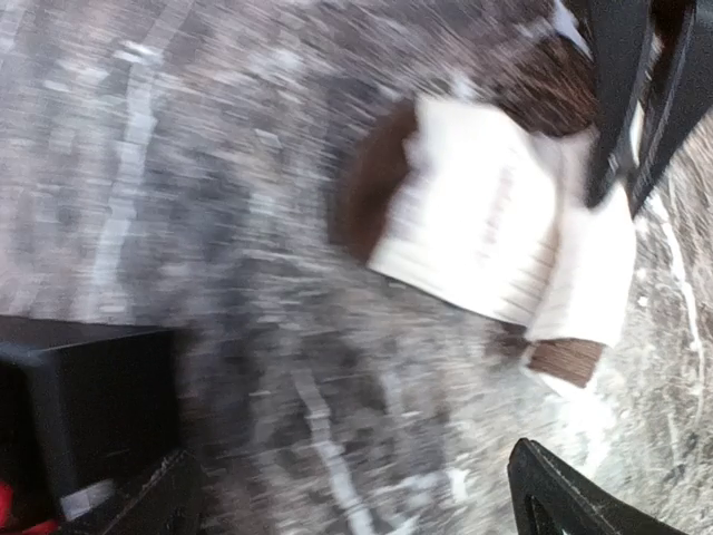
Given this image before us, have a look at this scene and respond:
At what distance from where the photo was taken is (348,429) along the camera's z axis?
0.147 metres

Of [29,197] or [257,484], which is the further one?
[29,197]

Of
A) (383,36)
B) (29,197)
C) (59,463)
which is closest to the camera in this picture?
(59,463)

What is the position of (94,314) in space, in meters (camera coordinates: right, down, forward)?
(-0.138, 0.025, 0.176)

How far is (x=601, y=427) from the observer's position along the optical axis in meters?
0.126

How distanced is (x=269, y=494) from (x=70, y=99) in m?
0.264

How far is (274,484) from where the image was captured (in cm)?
15.3

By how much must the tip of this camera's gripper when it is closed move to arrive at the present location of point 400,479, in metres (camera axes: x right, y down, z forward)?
(0.020, 0.034, 0.050)

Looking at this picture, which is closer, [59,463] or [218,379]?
[59,463]

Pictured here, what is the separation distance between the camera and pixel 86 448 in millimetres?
98

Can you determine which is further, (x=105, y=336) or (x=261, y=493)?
(x=261, y=493)

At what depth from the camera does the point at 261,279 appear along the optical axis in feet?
0.514

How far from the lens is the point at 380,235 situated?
0.140 meters

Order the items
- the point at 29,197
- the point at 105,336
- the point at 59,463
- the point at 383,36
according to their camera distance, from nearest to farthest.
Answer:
the point at 59,463 < the point at 105,336 < the point at 383,36 < the point at 29,197

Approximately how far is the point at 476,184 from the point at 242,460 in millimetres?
153

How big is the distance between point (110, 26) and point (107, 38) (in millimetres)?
11

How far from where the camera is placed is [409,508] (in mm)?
141

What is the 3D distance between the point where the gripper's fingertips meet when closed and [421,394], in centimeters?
5.7

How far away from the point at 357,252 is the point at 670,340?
14.1 centimetres

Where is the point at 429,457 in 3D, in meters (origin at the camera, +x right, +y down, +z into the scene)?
(0.033, 0.076, 0.140)

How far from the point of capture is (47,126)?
0.640ft

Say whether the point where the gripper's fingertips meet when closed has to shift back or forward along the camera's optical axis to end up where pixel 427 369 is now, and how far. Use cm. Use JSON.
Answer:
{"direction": "forward", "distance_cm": 5.0}

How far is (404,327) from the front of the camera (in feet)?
0.474

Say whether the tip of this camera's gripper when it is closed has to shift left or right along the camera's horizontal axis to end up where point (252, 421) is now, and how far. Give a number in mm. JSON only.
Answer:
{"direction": "left", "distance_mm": 44}

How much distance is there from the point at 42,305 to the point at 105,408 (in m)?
0.132

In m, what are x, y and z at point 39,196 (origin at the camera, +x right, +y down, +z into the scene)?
(-0.202, -0.047, 0.192)

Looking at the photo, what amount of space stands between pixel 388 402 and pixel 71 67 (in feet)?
0.950
